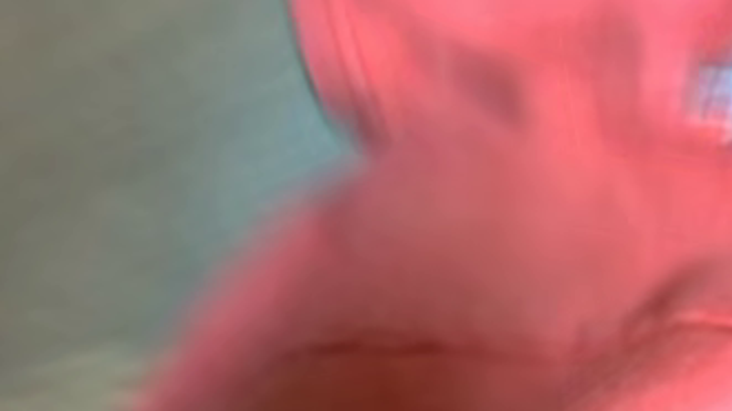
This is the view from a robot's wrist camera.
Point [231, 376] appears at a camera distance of 9 in.
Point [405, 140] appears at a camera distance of 9 in.
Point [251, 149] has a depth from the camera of 9 in.
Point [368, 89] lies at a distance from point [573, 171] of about 3 in.
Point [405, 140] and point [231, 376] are 4 in apart.
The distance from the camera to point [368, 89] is 9 in.
